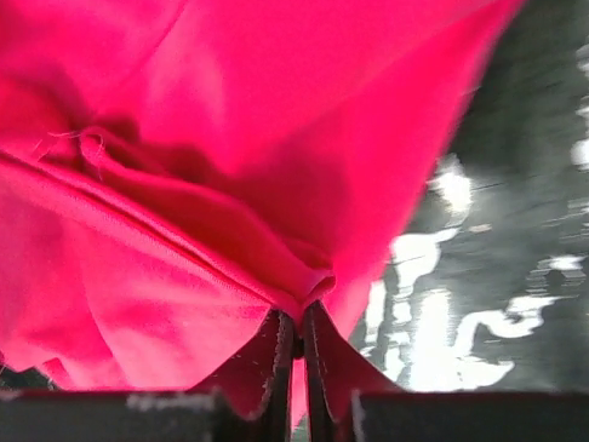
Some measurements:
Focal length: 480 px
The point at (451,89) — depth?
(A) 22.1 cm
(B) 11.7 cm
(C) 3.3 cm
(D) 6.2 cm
B
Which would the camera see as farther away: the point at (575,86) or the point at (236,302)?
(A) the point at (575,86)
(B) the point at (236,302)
B
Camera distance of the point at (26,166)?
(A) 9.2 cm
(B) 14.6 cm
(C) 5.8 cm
B
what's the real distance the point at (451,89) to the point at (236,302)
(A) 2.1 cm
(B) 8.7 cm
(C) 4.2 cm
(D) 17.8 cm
B
